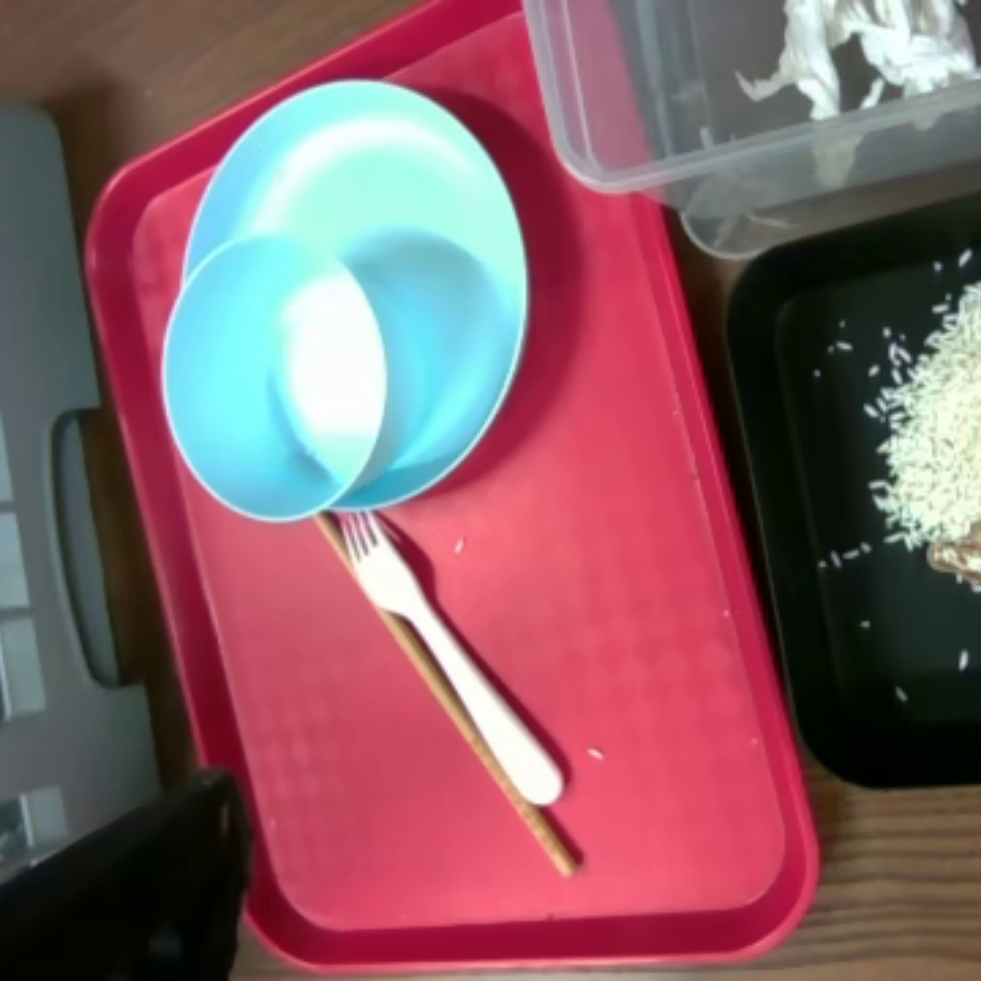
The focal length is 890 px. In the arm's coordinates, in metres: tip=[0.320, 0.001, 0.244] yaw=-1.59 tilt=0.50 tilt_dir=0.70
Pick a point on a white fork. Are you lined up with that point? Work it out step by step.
White fork: pixel (382, 570)
Spot straight below the gripper: (850, 548)
Gap right in the image: about -0.204 m
Gap up in the image: about -0.021 m
Image right, in the arm's axes = (cos(yaw), sin(yaw)) = (cos(-1.59), sin(-1.59)) = (-0.019, -1.000)
Image up, in the arm's axes = (-sin(yaw), cos(yaw)) = (1.000, -0.019)
Move = gap right * image right + gap up * image up = -0.204 * (-0.019, -1.000) + (-0.021) * (1.000, -0.019) = (-0.017, 0.204) m
Target = tip + move = (0.320, 0.001) + (-0.017, 0.204) = (0.303, 0.205) m
Distance to move = sqrt((-0.017)^2 + 0.204^2) = 0.205 m
Lined up (within 0.02 m)? 0.205 >= 0.02, so no
